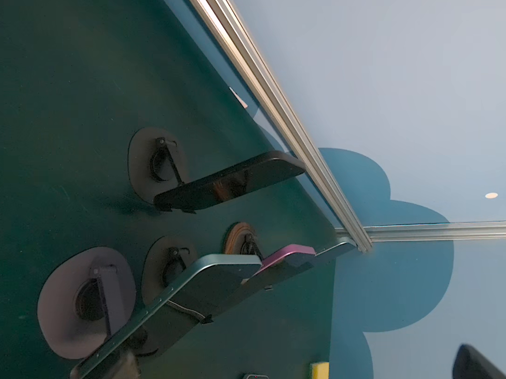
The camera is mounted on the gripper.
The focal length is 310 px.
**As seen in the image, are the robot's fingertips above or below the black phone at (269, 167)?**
The robot's fingertips appear below the black phone at (269, 167) in the image.

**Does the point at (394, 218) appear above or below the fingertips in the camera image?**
The point at (394, 218) appears above the fingertips in the camera image.

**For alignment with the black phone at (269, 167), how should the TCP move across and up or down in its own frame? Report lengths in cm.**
The gripper should go 2.0 cm to the left and 2.7 cm down.

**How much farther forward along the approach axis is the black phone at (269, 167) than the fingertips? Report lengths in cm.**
About 19.4 cm.

